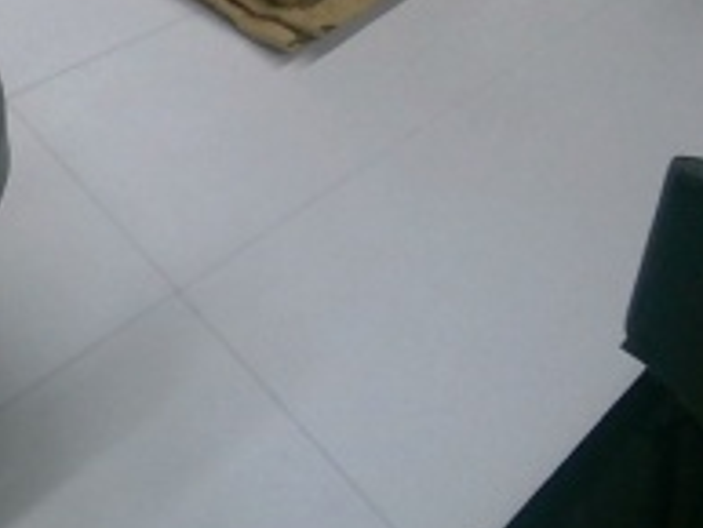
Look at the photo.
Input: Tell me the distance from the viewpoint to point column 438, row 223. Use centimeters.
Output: 27.8 centimeters
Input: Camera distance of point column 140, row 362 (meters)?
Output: 0.214 meters
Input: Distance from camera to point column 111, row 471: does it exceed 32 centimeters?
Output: no
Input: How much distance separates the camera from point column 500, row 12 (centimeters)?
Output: 35.8 centimeters
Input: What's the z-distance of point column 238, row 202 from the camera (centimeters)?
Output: 25.6 centimeters
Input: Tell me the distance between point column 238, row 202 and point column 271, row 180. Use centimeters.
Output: 1.6 centimeters
